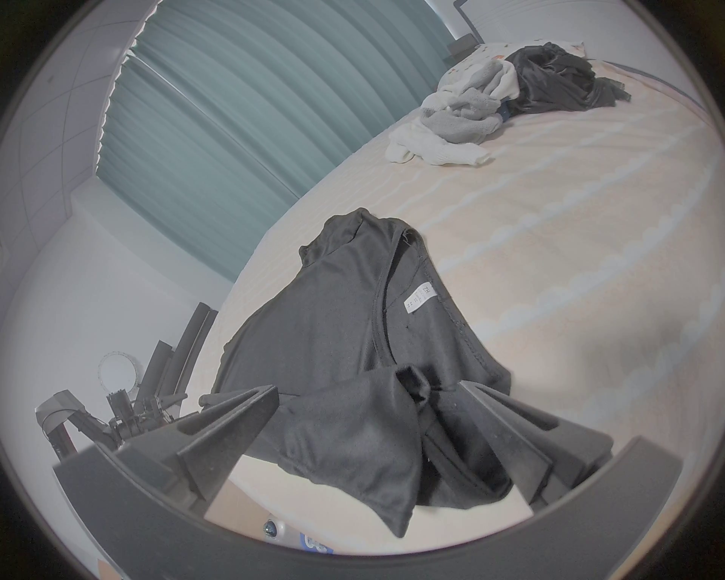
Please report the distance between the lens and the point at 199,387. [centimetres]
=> 53.5 centimetres
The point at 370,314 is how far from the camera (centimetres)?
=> 20.8 centimetres
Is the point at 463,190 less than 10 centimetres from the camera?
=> no
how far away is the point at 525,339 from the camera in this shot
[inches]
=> 4.1 inches
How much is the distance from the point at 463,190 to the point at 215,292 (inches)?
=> 108.5 inches
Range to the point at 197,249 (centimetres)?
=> 191.1 centimetres
